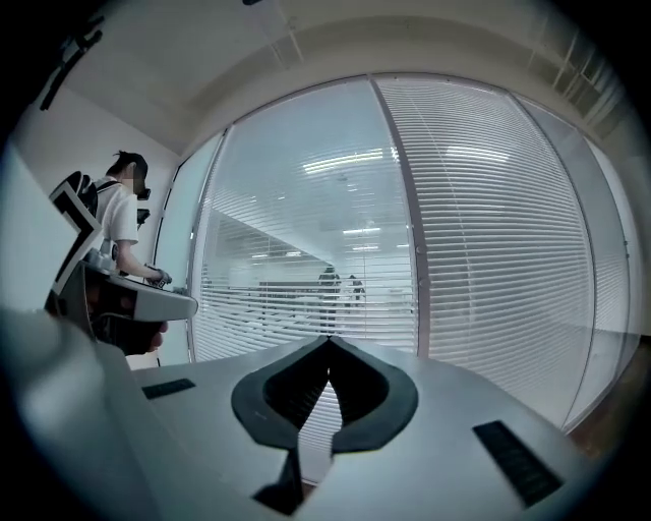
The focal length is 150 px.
Roughly how far is the surface at (273,238) from the surface at (302,281) in the actual scene in cm? Round it.
Answer: 20 cm
Please compare the surface at (344,137) and the surface at (402,150) and say which is nearer to the camera.
Answer: The surface at (402,150)
Estimate the distance from the camera to the surface at (273,238). Measure in cm. Round it.
Answer: 56 cm
Which lies at the greater depth: the surface at (404,281) or the surface at (302,281)?
Answer: The surface at (302,281)
What's the camera's distance to the surface at (448,277) in cm? Round it.
Answer: 37 cm
Estimate how far from the lens the surface at (241,324) is. Measure in cm. Round it.
Answer: 54 cm
